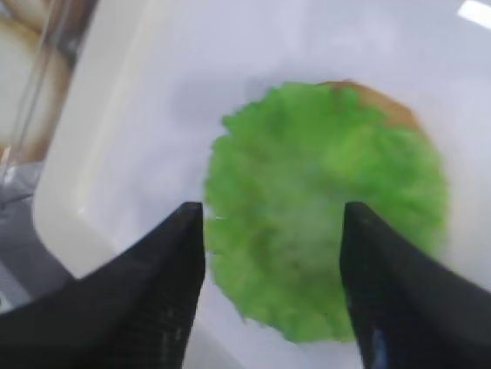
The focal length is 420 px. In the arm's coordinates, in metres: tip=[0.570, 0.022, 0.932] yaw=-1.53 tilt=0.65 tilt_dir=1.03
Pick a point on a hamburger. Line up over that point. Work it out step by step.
Hamburger: pixel (380, 103)
Spot straight below the gripper: (356, 201)
Error right in the picture: about 0.009 m
Error up in the picture: about 0.041 m
Picture right, in the arm's axes = (cos(yaw), sin(yaw)) = (cos(-1.53), sin(-1.53)) = (0.041, -0.999)
Picture up, in the arm's axes = (-sin(yaw), cos(yaw)) = (0.999, 0.041)
Move = error right * picture right + error up * picture up = 0.009 * (0.041, -0.999) + 0.041 * (0.999, 0.041) = (0.041, -0.007) m
New position = tip + move = (0.570, 0.022) + (0.041, -0.007) = (0.611, 0.015) m
Length of the move = sqrt(0.041^2 + (-0.007)^2) = 0.042 m
Already lined up (within 0.02 m)? 0.042 >= 0.02, so no
